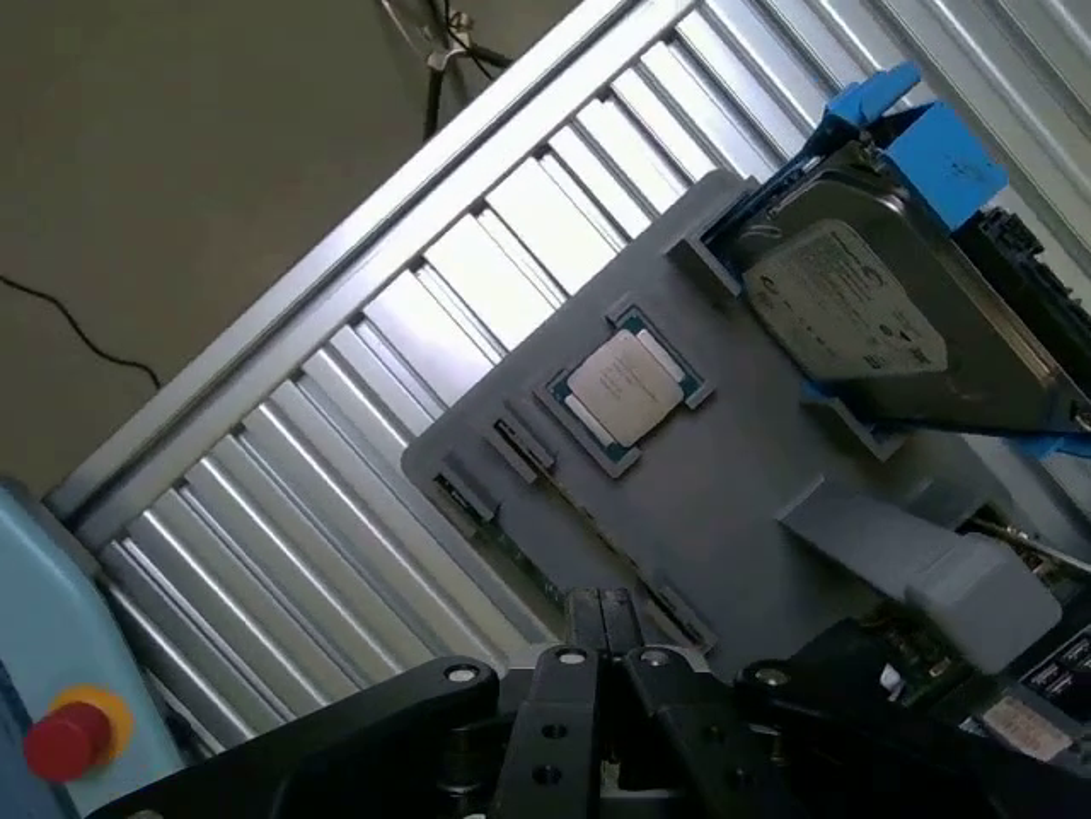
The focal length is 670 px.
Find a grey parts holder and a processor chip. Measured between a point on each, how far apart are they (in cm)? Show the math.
Grey parts holder: at (669, 516), depth ≈ 31.9 cm
Processor chip: at (623, 384), depth ≈ 30.1 cm
Difference across the image ≈ 6.6 cm
Depth difference = 31.9 − 30.1 = 1.8 cm
Total distance = √(difference across the image² + depth difference²) = √(6.6² + 1.8²) = 6.8 cm
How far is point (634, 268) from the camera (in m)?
0.312
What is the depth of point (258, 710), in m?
0.335
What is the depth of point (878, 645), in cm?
26.6
